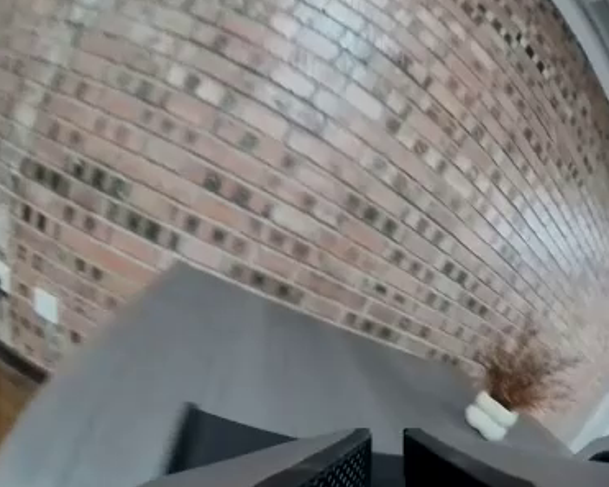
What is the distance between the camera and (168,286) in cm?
41.7

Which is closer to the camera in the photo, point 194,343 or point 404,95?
point 194,343

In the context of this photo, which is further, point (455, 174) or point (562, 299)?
point (562, 299)

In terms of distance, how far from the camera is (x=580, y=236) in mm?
741

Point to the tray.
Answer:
(217, 440)

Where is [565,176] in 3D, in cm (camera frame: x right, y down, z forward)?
(104.6, -36.5, 68.9)

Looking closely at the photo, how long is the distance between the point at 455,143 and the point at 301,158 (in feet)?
1.50

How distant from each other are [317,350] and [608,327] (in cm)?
225.0

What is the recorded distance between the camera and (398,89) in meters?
0.62

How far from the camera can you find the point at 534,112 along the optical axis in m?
0.64

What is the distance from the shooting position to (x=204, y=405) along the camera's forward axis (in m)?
0.22

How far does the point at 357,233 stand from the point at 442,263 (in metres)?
0.31

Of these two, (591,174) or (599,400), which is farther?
(599,400)

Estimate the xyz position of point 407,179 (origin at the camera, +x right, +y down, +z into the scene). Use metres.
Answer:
(0.282, -0.193, 0.669)

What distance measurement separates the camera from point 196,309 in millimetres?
393

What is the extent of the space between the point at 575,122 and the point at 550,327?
40.56 inches

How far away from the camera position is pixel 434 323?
2.456 feet

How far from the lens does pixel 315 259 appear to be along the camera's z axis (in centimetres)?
69.1
